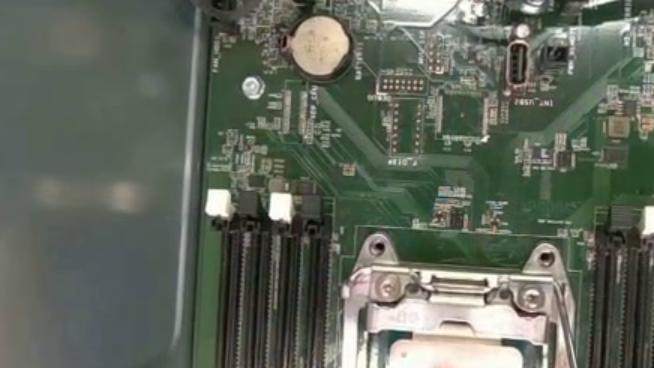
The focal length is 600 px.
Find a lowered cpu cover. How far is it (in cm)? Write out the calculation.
Position in the image: (450, 295)
Opposite edges: (340, 349), (575, 358)
Span in the image = sqrt((575 - 340)^2 + (358 - 349)^2) = 235 px
Actual span: about 7.7 cm
Distance from the camera = focal length * actual span / span in the image = 600 * 7.7 / 235 = 19.7 cm
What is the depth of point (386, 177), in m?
0.201
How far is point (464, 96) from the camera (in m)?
0.200
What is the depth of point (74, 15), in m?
0.138
